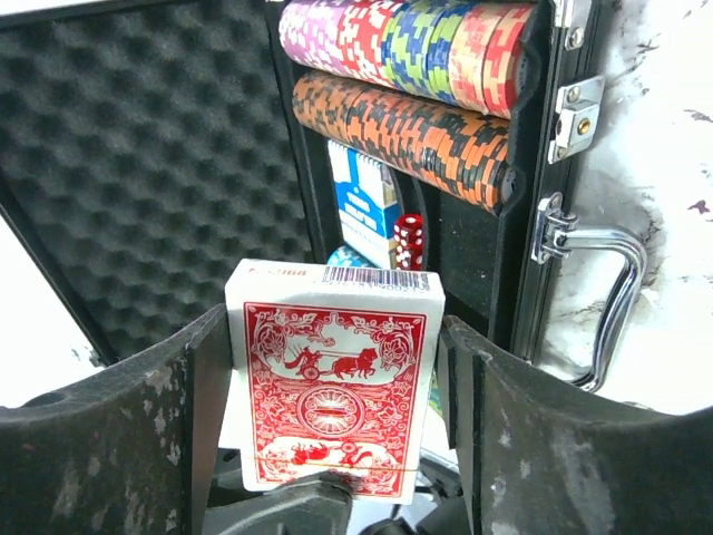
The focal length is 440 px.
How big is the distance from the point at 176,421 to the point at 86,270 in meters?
0.289

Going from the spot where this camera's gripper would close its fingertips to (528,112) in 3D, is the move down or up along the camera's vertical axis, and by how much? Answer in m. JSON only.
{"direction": "up", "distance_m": 0.078}

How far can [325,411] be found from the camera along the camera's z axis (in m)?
0.146

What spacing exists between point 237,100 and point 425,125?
169 mm

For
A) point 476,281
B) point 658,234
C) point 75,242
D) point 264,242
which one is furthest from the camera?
point 264,242

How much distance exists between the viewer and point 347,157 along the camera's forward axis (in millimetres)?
307

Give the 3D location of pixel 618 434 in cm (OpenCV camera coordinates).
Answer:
(3.0, 1.9, 5.0)

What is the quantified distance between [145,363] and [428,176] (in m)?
0.154

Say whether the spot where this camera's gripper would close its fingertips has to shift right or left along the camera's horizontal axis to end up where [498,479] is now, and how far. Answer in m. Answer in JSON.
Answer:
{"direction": "right", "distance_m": 0.037}

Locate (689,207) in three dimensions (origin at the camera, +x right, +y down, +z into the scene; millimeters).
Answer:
(125, -24, 164)

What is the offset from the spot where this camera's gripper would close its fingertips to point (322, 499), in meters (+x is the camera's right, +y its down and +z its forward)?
(-0.008, 0.065, 0.010)

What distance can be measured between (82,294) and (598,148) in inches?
14.26

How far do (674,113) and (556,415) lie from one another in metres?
0.144

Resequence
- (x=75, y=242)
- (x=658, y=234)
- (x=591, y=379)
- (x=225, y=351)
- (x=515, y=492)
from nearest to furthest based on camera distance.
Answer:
1. (x=515, y=492)
2. (x=225, y=351)
3. (x=658, y=234)
4. (x=591, y=379)
5. (x=75, y=242)

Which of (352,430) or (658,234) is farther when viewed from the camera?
(658,234)

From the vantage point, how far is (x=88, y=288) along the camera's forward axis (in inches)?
13.38

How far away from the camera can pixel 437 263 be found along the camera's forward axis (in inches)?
11.93

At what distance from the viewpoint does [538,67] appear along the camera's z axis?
0.492 feet

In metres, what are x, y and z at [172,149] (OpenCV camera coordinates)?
(-0.136, -0.087, 0.314)

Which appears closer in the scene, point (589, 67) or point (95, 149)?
point (589, 67)

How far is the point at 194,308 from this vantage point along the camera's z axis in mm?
391

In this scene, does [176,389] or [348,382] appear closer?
[176,389]

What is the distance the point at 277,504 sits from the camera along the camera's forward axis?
0.544ft

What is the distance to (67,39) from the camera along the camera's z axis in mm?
256

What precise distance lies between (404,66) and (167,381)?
161 mm

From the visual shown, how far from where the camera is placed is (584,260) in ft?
0.699

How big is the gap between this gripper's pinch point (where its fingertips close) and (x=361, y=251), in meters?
0.209
